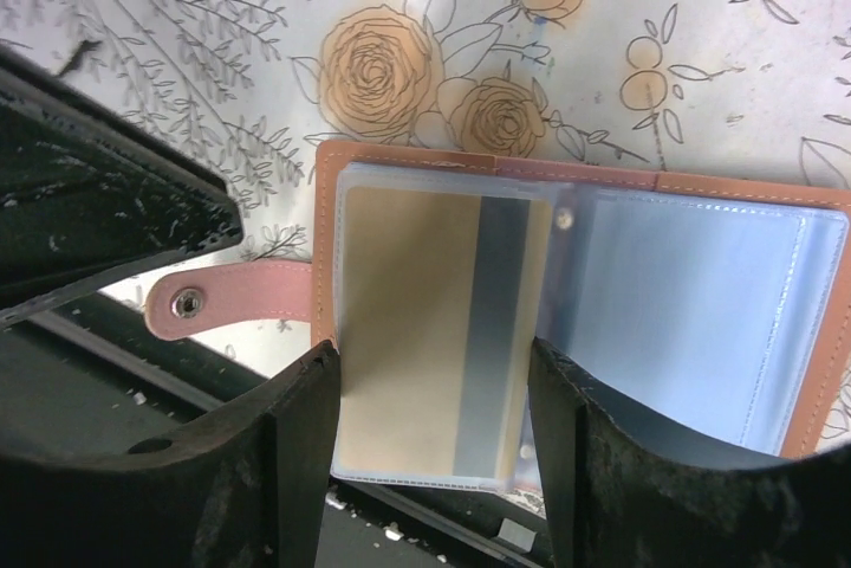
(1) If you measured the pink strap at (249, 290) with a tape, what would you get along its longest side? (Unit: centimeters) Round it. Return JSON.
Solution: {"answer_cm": 5}
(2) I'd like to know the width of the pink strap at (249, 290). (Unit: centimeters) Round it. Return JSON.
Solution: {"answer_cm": 2}
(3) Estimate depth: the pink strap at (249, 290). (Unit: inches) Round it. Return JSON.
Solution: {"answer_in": 7}
